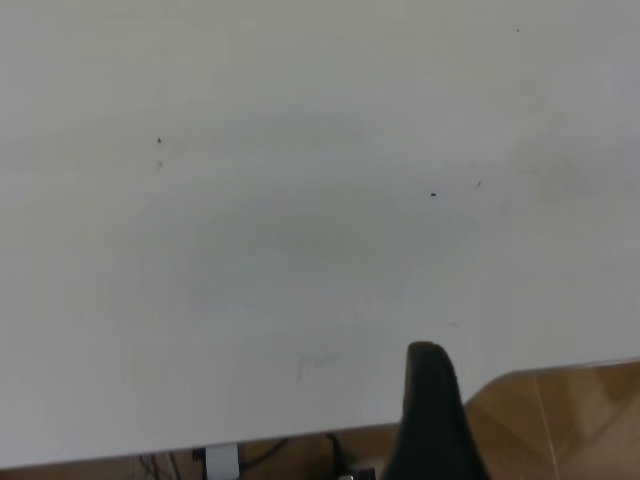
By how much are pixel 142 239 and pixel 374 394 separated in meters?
0.198

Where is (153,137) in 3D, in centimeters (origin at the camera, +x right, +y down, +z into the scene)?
(-13.3, -8.4, 47.2)

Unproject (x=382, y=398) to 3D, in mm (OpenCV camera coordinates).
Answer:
(37, 100, 406)

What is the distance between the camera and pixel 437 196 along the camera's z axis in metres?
0.454

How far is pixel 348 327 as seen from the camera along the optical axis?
422 millimetres

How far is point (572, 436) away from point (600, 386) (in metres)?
0.126

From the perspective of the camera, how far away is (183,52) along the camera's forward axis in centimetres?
49.7

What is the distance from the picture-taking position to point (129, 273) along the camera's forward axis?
43.6 cm

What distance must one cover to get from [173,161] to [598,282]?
1.050 feet

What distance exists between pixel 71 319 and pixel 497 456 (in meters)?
1.084

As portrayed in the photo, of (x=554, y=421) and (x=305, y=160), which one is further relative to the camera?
(x=554, y=421)

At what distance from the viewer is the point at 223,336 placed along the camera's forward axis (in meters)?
0.420

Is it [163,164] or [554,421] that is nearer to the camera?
[163,164]

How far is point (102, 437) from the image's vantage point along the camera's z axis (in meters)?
0.399

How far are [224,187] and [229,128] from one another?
1.97 inches

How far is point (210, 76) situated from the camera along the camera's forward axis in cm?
48.9

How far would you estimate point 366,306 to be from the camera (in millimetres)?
427

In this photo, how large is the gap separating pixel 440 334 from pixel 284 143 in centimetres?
18.5

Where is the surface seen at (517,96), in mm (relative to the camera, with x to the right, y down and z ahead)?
(148, -118, 480)

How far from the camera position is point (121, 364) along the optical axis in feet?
1.359
